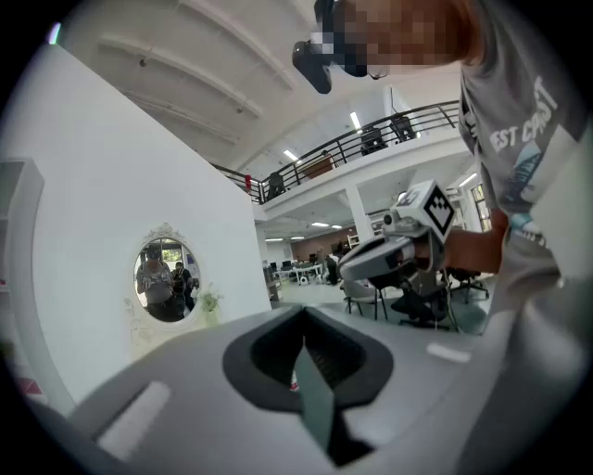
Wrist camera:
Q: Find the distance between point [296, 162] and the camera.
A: roughly 12.4ft
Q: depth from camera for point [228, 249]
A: roughly 4.0ft
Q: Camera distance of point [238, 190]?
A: roughly 5.0ft
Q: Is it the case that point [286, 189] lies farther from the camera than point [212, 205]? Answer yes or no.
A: yes
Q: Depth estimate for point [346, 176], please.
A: roughly 9.3ft
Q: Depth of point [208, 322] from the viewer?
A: roughly 2.8ft
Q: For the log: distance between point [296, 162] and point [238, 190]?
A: roughly 9.4ft
